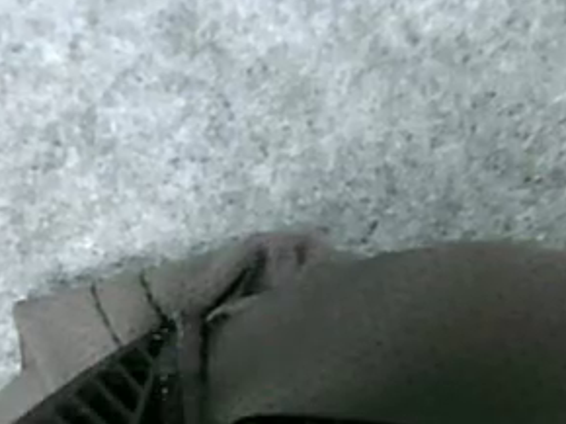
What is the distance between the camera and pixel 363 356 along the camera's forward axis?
0.381 ft

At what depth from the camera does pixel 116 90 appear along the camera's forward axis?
0.118 m

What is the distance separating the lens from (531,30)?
116 mm

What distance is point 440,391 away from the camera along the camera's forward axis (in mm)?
117

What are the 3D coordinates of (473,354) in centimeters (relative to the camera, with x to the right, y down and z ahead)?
(2.5, 1.9, 11.7)

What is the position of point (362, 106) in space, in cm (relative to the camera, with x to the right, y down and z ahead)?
(1.0, -1.4, 11.8)

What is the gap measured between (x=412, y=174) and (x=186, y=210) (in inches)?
1.23

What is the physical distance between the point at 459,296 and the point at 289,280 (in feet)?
0.074

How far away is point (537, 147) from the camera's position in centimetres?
12.0

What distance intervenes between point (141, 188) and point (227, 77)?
1.9 centimetres

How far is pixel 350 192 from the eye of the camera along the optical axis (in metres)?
0.122

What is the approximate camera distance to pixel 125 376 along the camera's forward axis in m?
0.114

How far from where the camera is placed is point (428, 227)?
0.402 ft

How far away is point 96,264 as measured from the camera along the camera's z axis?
124 millimetres

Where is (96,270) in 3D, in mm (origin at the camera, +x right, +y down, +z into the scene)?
(-26, 8, 124)

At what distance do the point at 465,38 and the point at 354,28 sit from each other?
0.57 inches
